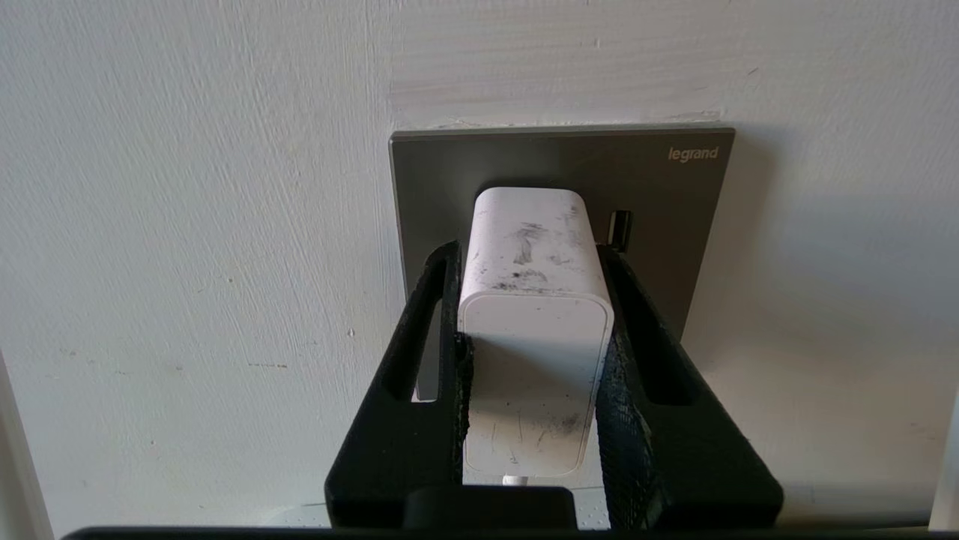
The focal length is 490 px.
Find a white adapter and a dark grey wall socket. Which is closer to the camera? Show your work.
White adapter: at (534, 298), depth ≈ 9.2 cm
Dark grey wall socket: at (644, 173), depth ≈ 12.7 cm
Compare the depths: 9.2 < 12.7
Answer: white adapter
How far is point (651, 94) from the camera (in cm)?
12.3
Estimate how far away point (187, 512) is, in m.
0.217
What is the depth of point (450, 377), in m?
0.085
